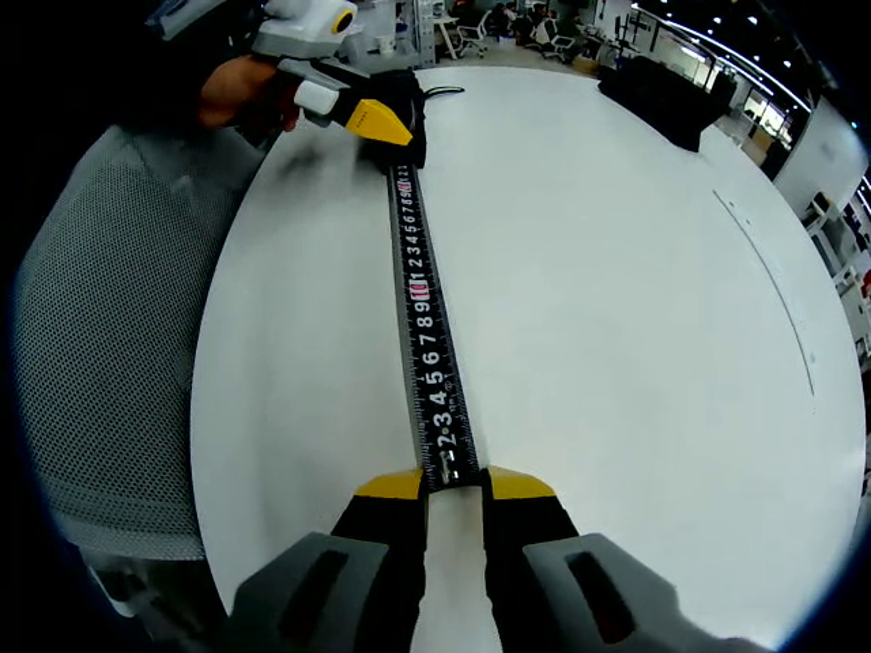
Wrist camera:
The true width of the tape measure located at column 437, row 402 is 2.4 cm.
